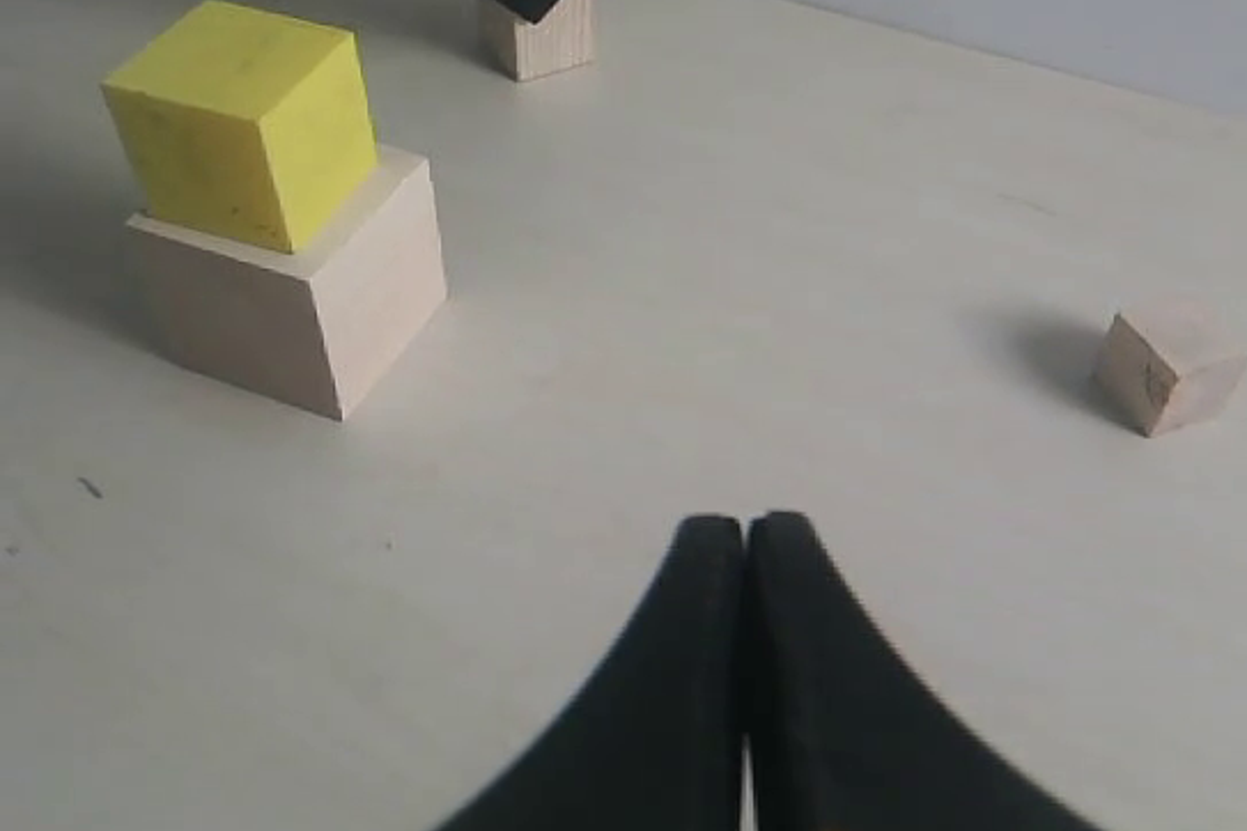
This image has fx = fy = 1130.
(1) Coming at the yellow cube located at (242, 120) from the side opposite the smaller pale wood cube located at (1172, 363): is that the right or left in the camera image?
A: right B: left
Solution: B
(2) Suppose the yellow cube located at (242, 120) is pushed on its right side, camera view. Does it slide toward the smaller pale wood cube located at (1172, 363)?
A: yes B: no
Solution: B
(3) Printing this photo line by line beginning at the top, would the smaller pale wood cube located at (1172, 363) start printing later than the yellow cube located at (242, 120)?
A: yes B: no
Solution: A
